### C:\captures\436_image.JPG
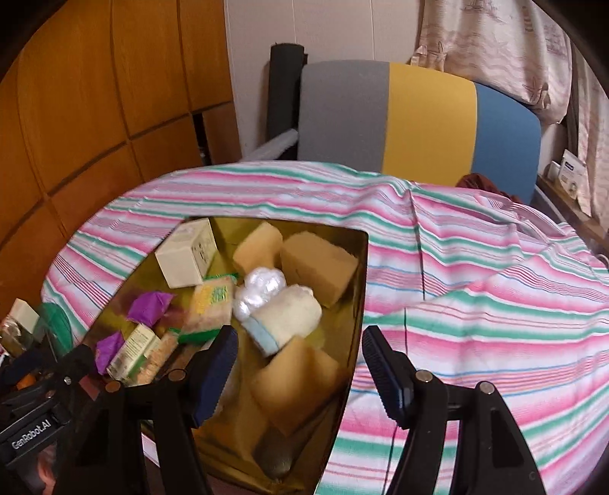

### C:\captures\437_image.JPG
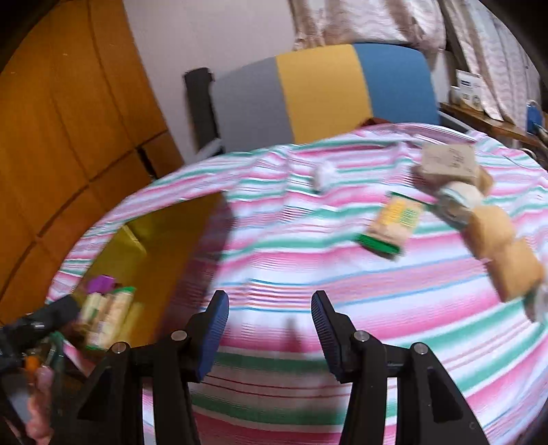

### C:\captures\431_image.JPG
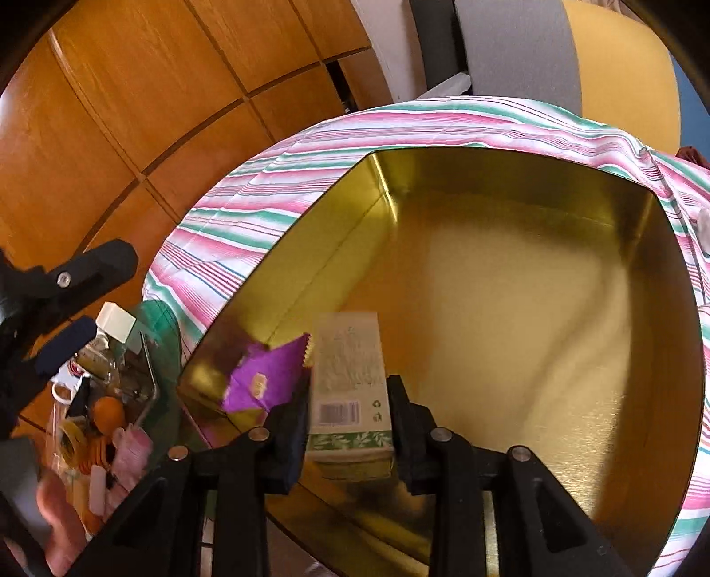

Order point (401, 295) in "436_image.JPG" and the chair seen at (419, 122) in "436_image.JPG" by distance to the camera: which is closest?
Point (401, 295) in "436_image.JPG"

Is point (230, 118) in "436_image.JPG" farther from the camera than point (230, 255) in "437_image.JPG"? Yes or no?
Yes

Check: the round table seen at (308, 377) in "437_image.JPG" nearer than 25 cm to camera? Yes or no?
Yes

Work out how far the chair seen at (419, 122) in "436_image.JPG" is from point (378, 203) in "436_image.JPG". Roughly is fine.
64 cm

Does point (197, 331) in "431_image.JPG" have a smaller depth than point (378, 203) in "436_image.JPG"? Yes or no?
Yes

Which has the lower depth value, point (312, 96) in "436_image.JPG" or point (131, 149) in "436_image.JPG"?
Point (131, 149) in "436_image.JPG"

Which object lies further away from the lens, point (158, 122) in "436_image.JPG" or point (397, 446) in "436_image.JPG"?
Point (158, 122) in "436_image.JPG"

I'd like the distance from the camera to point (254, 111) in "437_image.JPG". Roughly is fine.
87 cm

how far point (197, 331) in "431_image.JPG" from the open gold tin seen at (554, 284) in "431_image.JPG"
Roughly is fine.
32 cm

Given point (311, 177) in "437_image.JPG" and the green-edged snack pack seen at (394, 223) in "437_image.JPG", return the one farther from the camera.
Point (311, 177) in "437_image.JPG"

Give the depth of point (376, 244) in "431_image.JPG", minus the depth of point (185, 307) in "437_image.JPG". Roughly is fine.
5 cm

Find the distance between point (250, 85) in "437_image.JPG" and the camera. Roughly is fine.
81 cm

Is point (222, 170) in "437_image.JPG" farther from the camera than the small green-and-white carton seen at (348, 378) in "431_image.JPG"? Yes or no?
Yes

